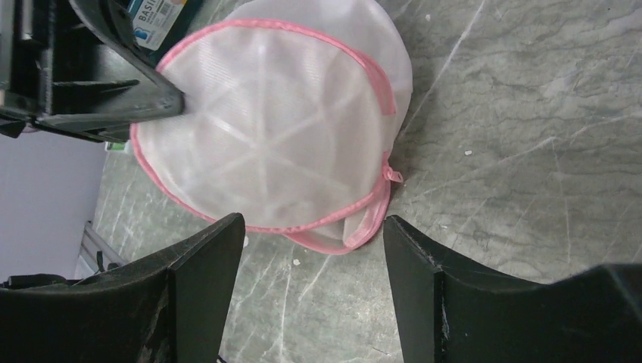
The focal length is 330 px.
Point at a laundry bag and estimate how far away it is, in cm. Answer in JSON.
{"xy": [291, 75], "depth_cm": 19.5}
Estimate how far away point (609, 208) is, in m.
0.163
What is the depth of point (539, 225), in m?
0.182
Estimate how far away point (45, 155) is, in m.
0.617
